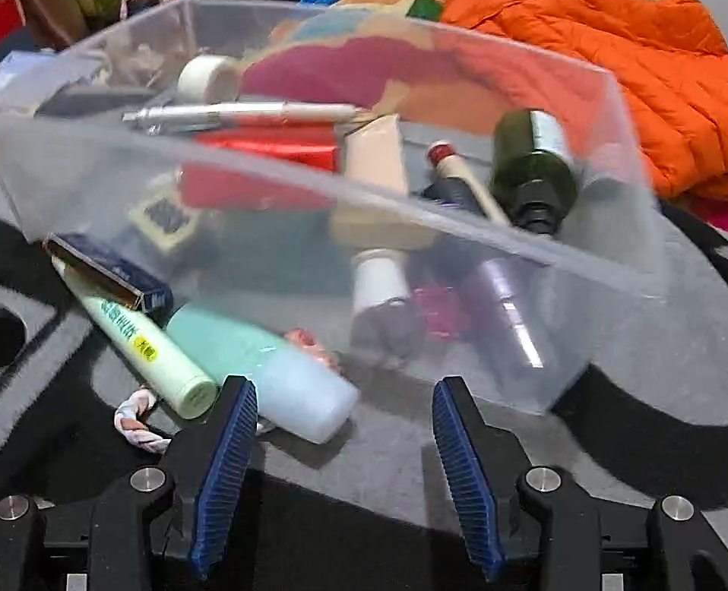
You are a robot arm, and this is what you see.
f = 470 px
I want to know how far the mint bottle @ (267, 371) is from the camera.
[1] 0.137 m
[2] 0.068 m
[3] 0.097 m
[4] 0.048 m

[1] 0.137 m

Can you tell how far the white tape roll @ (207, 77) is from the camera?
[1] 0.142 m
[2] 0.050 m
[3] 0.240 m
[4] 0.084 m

[3] 0.240 m

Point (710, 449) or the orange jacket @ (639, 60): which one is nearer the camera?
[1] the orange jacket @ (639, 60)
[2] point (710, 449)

[2] point (710, 449)

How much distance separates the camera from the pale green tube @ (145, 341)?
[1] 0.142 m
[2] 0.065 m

[1] 0.142 m

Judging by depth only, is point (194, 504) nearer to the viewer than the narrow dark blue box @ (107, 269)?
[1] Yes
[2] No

[1] Yes

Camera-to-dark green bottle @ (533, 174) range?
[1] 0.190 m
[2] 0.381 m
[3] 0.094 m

[1] 0.190 m

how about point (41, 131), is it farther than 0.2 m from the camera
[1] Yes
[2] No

[2] No

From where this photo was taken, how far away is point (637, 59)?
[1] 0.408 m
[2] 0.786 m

[1] 0.408 m

